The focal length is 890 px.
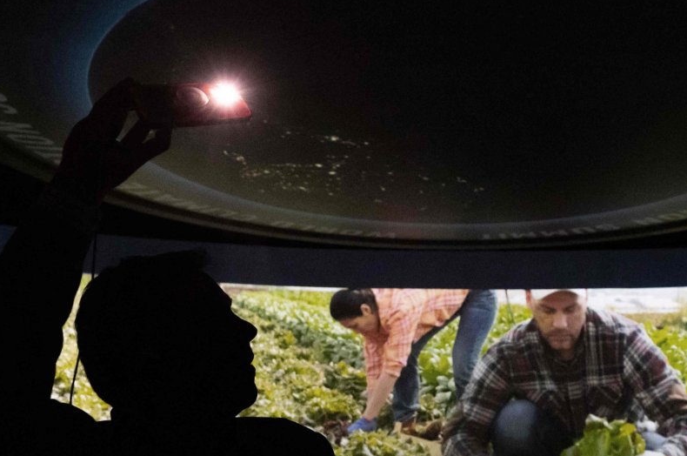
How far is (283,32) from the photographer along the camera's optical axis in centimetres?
875

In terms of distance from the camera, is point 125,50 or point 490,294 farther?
point 490,294

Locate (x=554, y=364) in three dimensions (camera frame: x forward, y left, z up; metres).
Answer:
(18.66, -4.44, -2.87)

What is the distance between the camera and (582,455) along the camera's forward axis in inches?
711

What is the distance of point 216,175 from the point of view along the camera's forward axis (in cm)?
1310

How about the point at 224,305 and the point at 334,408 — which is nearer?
the point at 224,305

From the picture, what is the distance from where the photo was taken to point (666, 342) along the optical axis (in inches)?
724

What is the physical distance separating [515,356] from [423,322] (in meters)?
2.09

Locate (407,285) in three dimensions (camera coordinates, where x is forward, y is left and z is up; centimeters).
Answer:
(1934, -139, -124)

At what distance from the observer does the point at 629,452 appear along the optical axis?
17.9 m

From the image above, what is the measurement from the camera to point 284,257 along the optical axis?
64.5 feet

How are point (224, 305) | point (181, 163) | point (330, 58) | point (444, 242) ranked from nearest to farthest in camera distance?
point (224, 305) < point (330, 58) < point (181, 163) < point (444, 242)

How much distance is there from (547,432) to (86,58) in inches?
494

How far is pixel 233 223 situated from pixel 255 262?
132 inches

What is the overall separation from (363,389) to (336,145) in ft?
28.9

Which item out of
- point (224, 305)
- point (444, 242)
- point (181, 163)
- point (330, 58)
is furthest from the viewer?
point (444, 242)

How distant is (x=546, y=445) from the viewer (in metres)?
18.3

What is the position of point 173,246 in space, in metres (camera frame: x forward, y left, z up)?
(19.27, 3.48, -0.36)

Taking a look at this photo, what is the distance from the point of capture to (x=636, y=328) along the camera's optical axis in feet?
61.0

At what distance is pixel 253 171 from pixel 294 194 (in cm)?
119

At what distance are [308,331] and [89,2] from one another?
38.3 feet

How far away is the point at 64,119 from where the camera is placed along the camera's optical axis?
11.5 meters
